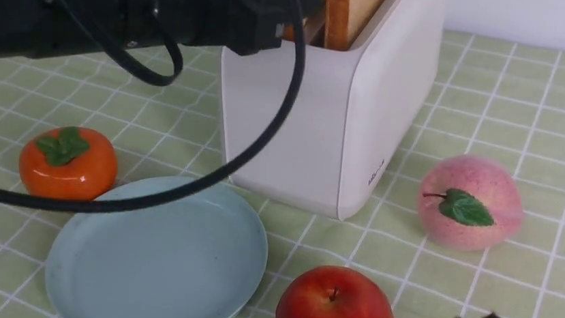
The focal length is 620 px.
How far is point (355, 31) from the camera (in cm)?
45.4
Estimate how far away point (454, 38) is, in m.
0.729
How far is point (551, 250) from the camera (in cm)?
50.7
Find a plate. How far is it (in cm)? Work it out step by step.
Pixel: (157, 268)
Endpoints: (49, 297), (267, 251)
Apparent span = sqrt((267 - 49)**2 + (297 - 251)**2) = 223 px
Physical span ~ 18.4 cm
Distance = focal length * physical span / apparent span = 620 * 18.4 / 223 = 51.2 cm
